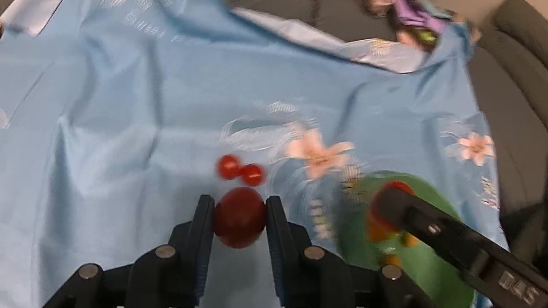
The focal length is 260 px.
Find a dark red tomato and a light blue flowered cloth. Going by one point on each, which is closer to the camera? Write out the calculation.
Dark red tomato: pixel (241, 210), depth ≈ 11.2 cm
Light blue flowered cloth: pixel (82, 136), depth ≈ 24.1 cm
Depths: 11.2 < 24.1
Closer: dark red tomato
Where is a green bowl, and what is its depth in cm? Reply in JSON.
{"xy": [438, 280], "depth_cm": 23.6}
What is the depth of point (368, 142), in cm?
42.4
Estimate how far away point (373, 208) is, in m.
0.126
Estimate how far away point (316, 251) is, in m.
0.077
